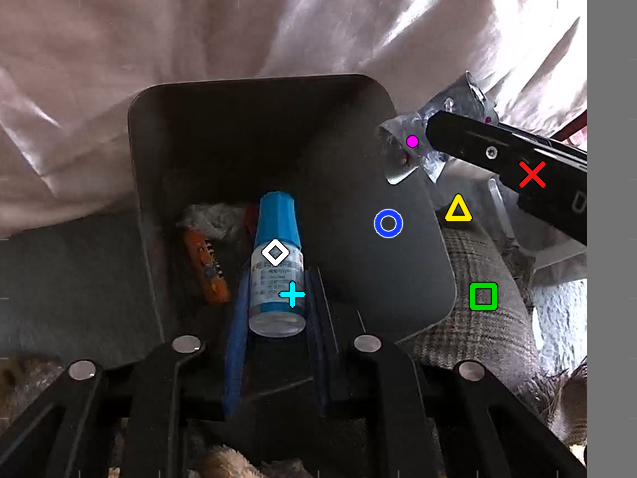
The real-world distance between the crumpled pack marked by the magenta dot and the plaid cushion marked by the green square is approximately 0.231 m.
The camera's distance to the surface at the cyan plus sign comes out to 0.109 m.
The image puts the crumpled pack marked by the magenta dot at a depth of 0.152 m.
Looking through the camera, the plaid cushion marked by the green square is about 0.305 m away.
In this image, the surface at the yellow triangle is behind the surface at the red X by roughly 0.377 m.
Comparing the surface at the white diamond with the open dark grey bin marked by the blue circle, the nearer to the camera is the surface at the white diamond.
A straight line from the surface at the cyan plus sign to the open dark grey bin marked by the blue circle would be 0.181 m long.
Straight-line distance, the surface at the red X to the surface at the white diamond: 0.087 m.
